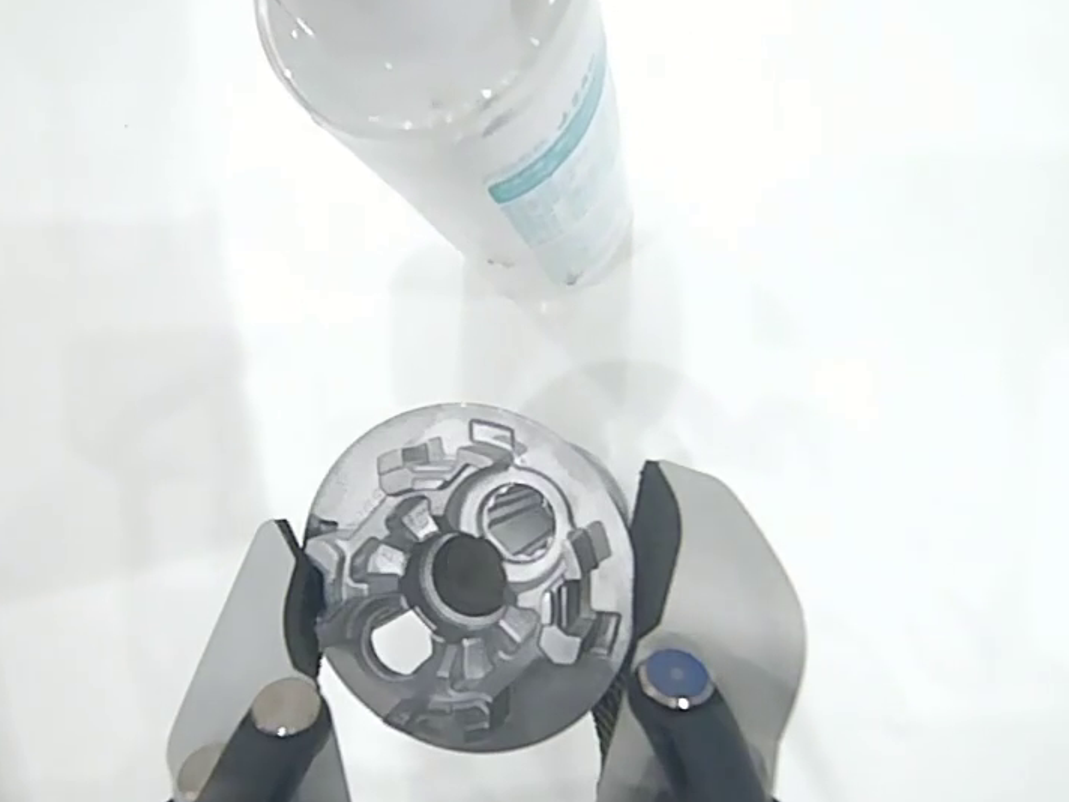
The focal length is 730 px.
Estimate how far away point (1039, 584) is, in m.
0.154
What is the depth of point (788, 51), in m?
0.153
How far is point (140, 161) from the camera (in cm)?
19.5
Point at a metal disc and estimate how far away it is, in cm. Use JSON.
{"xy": [470, 554], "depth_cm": 11.3}
